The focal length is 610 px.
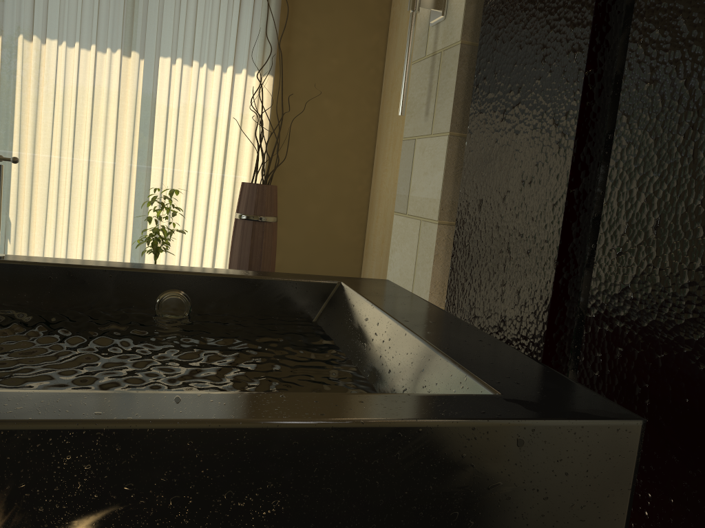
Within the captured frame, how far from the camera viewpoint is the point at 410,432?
0.73 metres

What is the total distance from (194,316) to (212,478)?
96 centimetres

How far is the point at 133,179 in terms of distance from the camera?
355 centimetres

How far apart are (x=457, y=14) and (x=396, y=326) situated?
1334mm

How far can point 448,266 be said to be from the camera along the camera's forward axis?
2178 millimetres

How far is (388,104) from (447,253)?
6.10 feet

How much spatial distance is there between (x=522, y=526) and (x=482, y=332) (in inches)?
19.7

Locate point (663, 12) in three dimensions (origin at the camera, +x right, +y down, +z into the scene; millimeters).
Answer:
(620, -483, 1217)

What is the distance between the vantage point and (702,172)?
1097 millimetres

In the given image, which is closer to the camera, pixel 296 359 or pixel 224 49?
pixel 296 359

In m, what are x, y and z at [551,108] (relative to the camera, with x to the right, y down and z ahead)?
(0.51, -0.38, 1.56)

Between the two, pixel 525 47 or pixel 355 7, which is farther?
pixel 355 7

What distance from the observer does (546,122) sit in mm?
1580

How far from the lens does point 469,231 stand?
195 cm

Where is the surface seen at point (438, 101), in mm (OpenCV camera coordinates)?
(313, -557, 2215)

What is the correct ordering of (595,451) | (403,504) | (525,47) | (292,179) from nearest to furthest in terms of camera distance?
(403,504) → (595,451) → (525,47) → (292,179)

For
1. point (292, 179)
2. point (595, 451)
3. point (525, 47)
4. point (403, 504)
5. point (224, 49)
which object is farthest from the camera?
point (292, 179)

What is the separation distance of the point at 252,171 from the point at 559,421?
316 cm

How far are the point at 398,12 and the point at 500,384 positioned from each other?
3269 mm

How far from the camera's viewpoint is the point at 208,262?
3752 mm

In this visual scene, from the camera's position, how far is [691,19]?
1.15 metres

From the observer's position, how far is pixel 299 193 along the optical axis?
387 centimetres

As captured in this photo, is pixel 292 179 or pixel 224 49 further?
pixel 292 179
